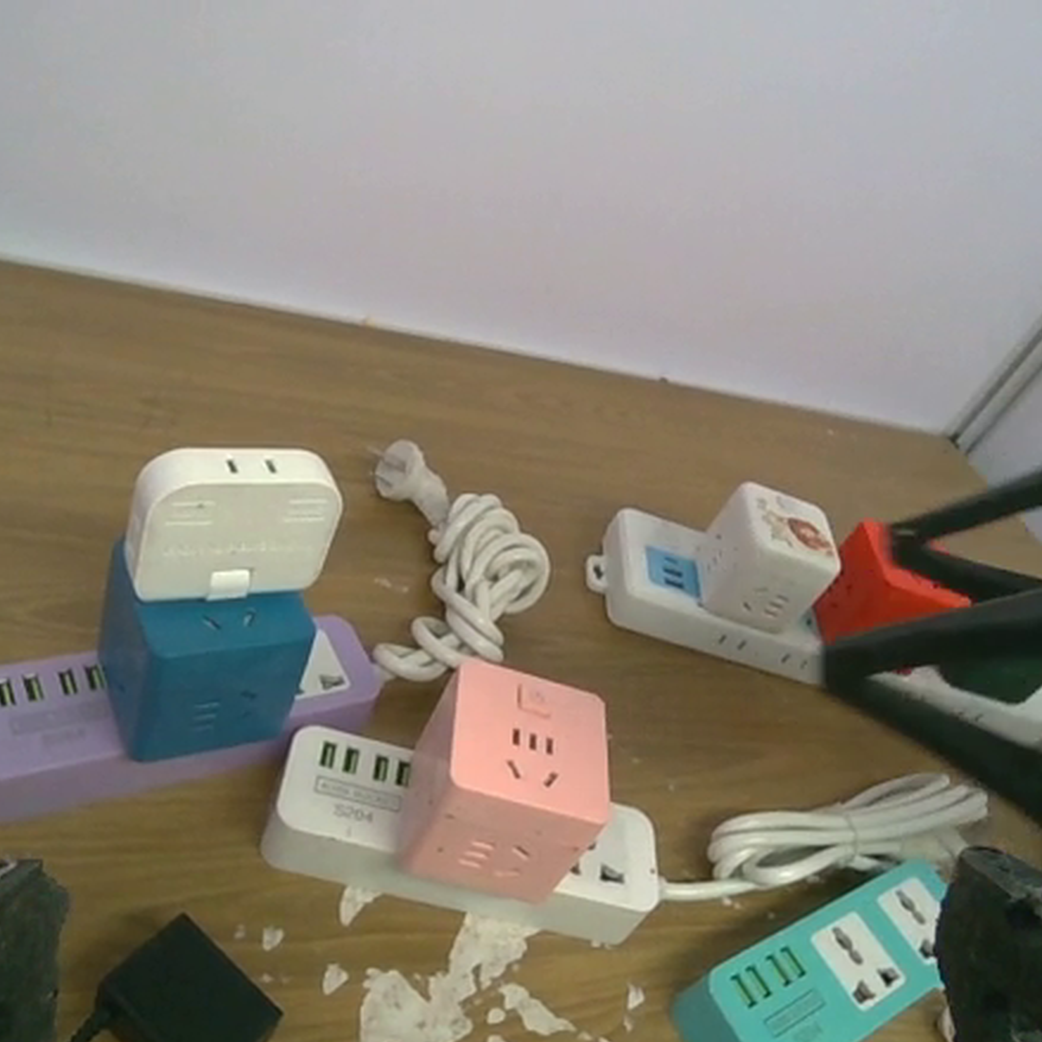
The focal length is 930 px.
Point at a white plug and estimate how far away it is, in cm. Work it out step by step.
Pixel: (770, 558)
Edges: (745, 623), (792, 496)
Size in the image = √((792 - 745)² + (623 - 496)²) = 135 px
True size ≈ 7.6 cm
Depth = focal length × true size / size in the image = 930 × 7.6 / 135 = 52.4 cm
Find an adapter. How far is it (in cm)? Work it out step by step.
Pixel: (226, 523)
Edges: (129, 524), (335, 524)
Size in the image = 335 - 129 = 206 px
True size ≈ 6.6 cm
Depth = focal length × true size / size in the image = 930 × 6.6 / 206 = 29.8 cm
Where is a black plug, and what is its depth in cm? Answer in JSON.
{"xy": [179, 1002], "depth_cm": 29.0}
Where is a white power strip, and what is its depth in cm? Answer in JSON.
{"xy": [333, 829], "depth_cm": 34.7}
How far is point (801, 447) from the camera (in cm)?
79.0
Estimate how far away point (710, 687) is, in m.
0.526
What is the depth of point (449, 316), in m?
0.718
